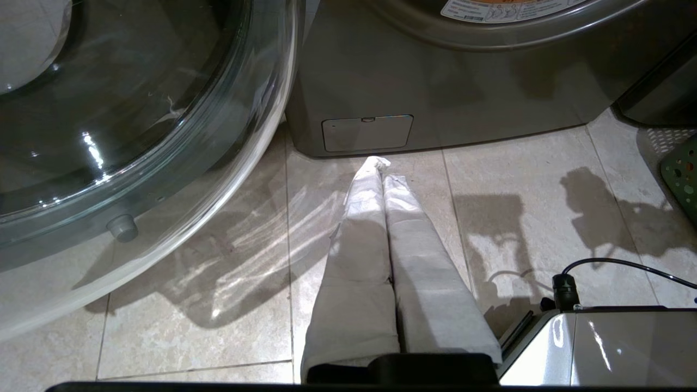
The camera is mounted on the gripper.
* **depth gap the spot at pixel column 547, row 187 vs the spot at pixel column 252, row 369:** 12 centimeters
* **straight-line distance the spot at pixel column 654, row 207 to the spot at pixel column 315, row 44:** 75 centimeters
* **camera-to-spot at pixel column 315, row 44 distance:** 46 centimeters
* **true distance the spot at pixel column 435, row 49 to the spot at pixel column 606, row 308:** 38 centimeters
* **more distant of the spot at pixel column 606, row 308 / the spot at pixel column 526, row 32:** The spot at pixel column 526, row 32
